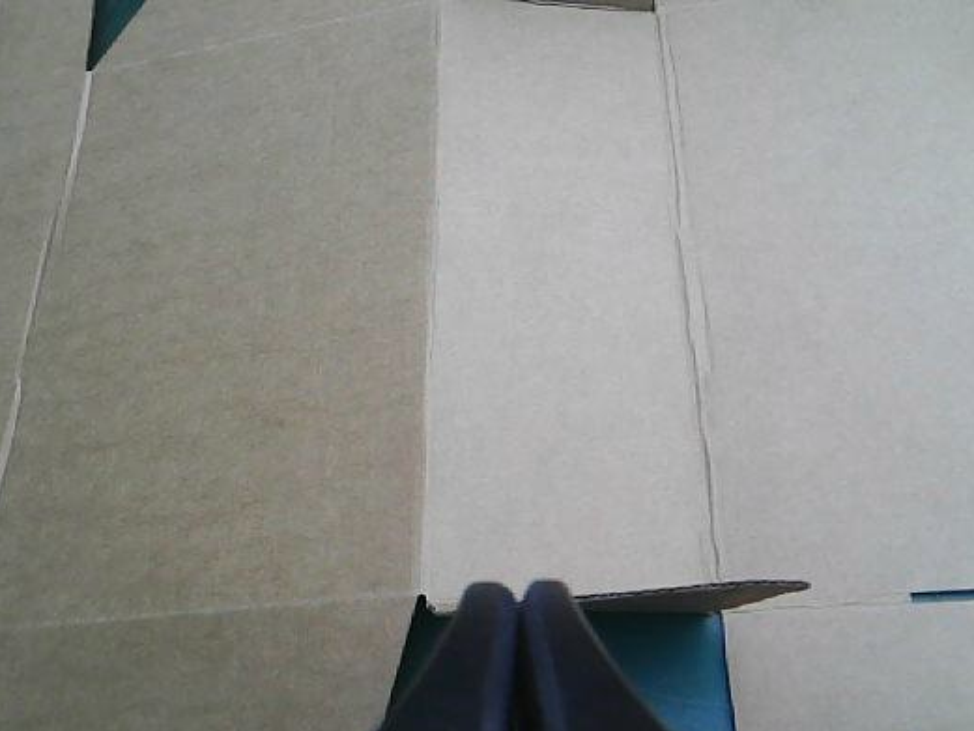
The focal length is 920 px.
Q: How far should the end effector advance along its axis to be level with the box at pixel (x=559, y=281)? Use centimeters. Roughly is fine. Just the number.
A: 26
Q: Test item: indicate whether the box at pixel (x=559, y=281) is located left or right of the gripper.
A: right
